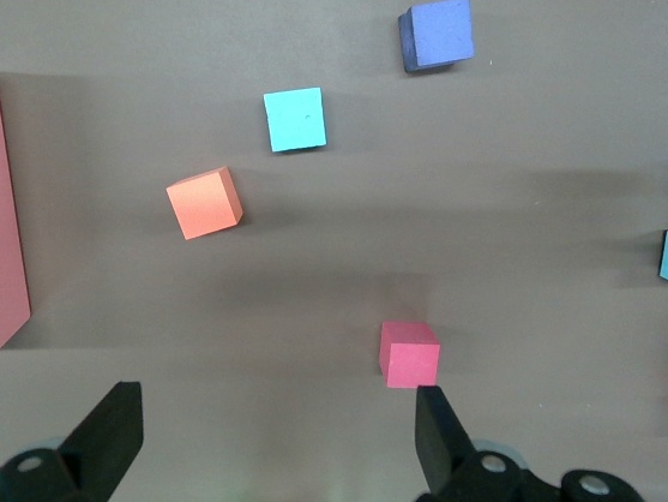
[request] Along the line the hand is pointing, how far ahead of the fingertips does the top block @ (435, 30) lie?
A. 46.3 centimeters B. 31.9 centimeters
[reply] B
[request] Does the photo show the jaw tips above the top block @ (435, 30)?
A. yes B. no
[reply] B
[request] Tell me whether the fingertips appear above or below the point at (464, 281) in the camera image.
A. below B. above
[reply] A
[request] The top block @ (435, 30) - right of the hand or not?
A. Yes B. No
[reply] A
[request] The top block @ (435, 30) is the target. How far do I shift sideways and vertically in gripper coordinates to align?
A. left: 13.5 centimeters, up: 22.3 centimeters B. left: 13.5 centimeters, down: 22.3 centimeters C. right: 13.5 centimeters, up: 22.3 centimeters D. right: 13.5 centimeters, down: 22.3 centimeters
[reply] C
